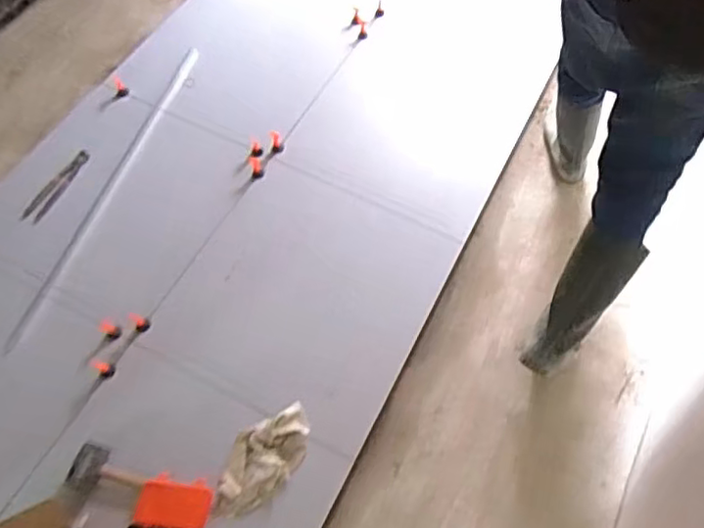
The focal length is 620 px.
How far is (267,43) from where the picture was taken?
1916 millimetres

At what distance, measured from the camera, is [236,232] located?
1669 mm

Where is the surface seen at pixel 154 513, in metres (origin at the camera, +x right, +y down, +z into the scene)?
(-0.381, 0.484, 1.312)

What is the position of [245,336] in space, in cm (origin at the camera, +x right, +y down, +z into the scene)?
(-25.8, 17.4, 159.8)

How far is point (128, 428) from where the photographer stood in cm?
149.5

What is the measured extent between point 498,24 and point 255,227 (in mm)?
1027

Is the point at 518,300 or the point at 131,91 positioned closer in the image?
the point at 518,300

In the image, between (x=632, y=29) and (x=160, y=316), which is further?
(x=160, y=316)

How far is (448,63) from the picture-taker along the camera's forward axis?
1.892 meters

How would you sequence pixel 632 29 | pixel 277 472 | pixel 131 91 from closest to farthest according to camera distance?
pixel 632 29 < pixel 277 472 < pixel 131 91

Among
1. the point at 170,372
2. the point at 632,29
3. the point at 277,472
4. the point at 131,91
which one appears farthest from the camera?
the point at 131,91

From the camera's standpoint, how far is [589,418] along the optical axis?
1.418 meters

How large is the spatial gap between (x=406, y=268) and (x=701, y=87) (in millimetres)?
854

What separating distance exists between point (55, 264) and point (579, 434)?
4.408 ft

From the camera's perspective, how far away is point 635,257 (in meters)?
1.212

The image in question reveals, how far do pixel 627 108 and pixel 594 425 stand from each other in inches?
29.10

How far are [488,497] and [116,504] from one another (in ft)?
2.516

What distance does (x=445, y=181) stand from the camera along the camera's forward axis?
173.0 cm

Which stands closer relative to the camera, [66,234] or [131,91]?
[66,234]

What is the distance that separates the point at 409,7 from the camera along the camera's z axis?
1.956 metres

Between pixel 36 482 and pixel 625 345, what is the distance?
1.338m

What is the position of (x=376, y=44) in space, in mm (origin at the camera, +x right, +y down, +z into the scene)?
(82, -702, 1911)

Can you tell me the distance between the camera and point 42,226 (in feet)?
5.572
